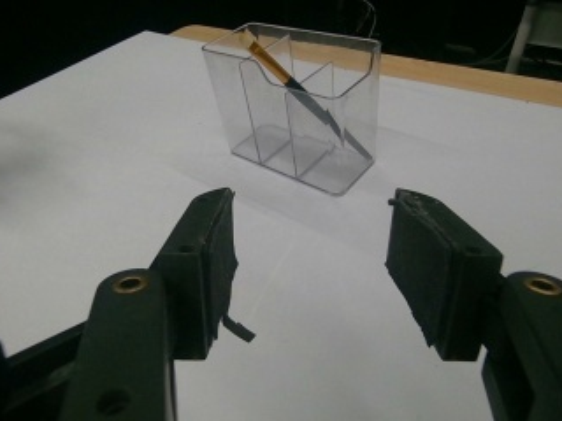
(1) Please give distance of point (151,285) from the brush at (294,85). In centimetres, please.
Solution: about 21.8 cm
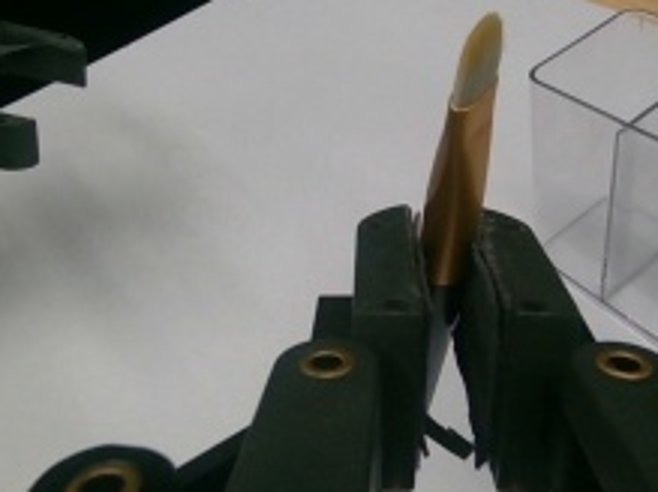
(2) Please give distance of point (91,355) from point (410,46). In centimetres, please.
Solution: about 28.6 cm
